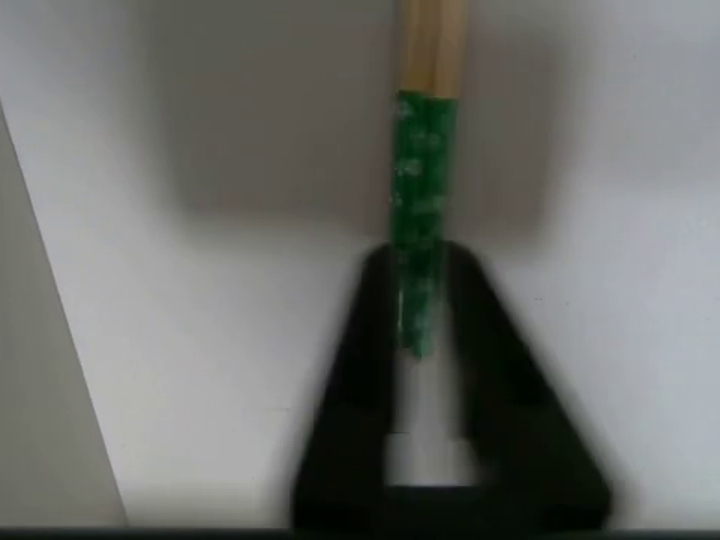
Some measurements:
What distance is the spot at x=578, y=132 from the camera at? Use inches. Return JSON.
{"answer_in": 5.3}
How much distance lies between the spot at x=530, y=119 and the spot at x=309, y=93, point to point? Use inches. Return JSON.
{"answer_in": 2.4}
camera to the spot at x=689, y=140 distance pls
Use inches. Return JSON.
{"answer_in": 5.2}
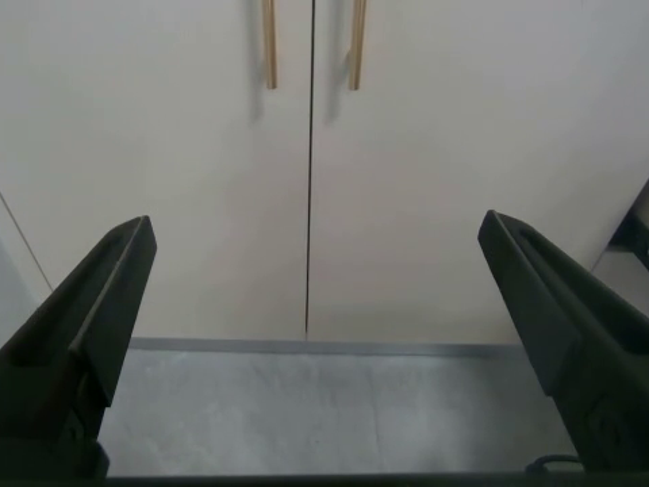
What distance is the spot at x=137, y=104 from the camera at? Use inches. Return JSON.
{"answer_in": 17.3}
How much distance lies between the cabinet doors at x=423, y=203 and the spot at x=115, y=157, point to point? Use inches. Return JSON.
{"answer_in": 14.6}
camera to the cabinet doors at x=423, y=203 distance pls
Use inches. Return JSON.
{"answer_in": 22.0}
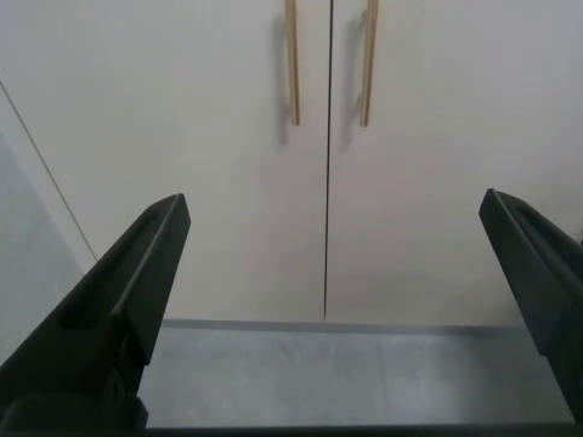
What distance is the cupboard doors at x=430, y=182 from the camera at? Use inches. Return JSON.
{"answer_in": 21.0}
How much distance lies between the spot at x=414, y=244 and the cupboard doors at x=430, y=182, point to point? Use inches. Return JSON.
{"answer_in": 5.0}
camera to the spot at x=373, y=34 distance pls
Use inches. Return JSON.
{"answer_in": 14.9}
